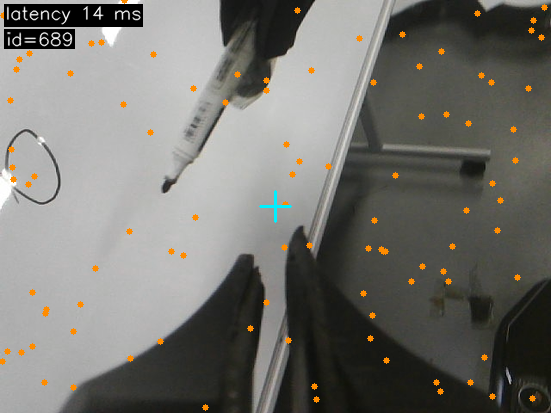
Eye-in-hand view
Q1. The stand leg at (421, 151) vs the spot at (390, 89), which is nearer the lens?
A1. The stand leg at (421, 151)

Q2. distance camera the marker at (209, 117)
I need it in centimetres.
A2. 22.5cm

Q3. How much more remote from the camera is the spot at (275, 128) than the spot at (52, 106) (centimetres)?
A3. 9.8cm

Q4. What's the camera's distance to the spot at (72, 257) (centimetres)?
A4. 32.5cm

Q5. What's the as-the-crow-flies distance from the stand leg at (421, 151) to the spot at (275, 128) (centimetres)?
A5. 90.3cm

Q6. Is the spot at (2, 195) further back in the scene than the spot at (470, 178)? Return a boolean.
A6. False

